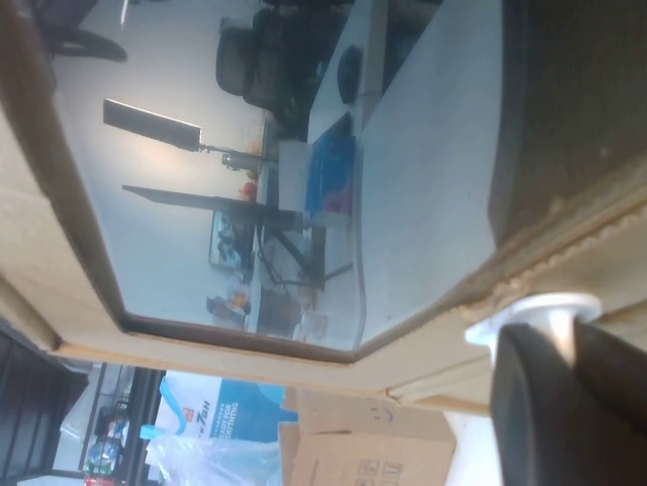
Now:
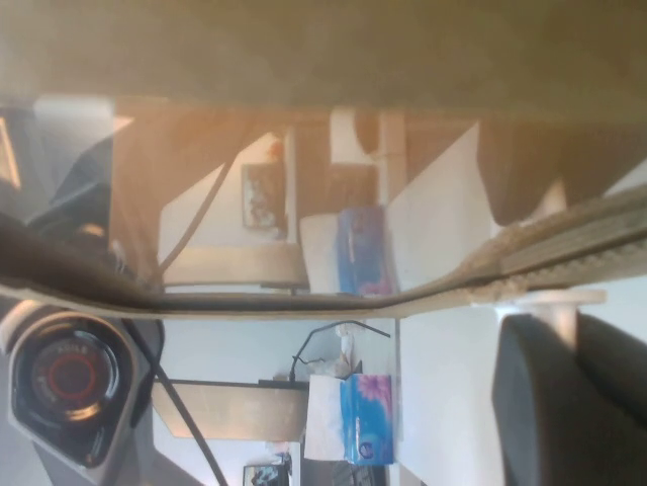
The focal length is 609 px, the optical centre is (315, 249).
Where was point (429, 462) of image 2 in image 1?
out of view
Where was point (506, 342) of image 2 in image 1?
on the gripper
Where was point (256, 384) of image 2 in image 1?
out of view
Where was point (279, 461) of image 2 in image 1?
out of view
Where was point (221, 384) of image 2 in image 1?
out of view
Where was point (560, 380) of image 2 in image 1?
on the gripper
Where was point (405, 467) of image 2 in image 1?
out of view
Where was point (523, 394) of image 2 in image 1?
on the gripper
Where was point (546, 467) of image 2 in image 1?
on the gripper
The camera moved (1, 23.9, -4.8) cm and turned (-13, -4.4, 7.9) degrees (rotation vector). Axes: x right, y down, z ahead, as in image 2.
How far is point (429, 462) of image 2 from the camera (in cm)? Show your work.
Match in image 1: out of view, so can't triangulate
Depth ≈ 74.8 cm
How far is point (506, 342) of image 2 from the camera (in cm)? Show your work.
Match in image 1: it moves with the camera, so can't triangulate
Depth ≈ 11.0 cm
